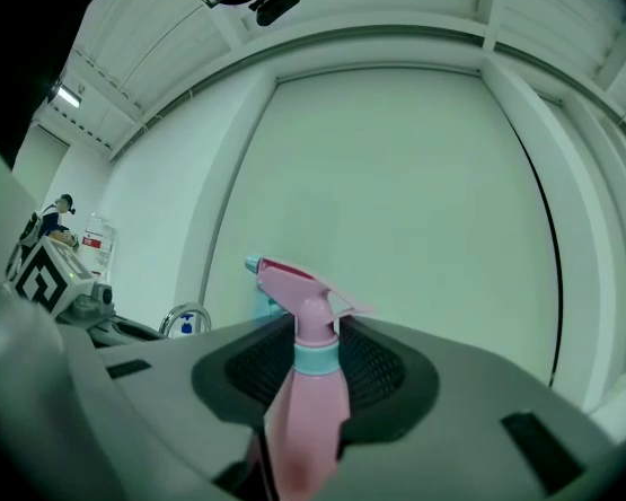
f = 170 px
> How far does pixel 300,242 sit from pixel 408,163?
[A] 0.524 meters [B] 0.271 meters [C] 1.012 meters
A
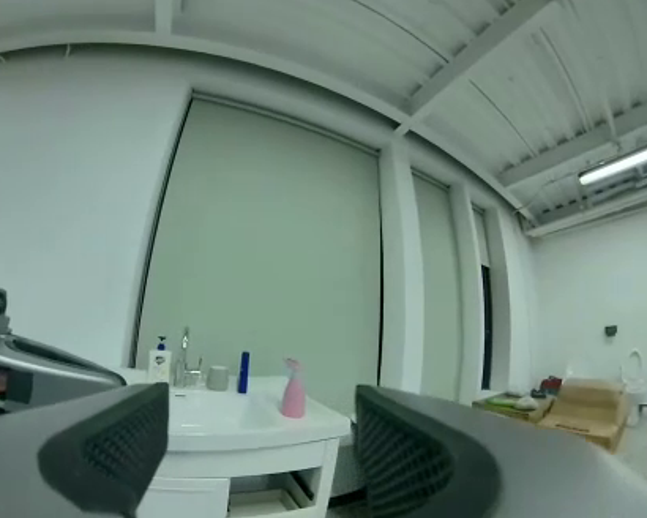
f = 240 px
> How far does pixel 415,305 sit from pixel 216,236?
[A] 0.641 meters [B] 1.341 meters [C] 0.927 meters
B
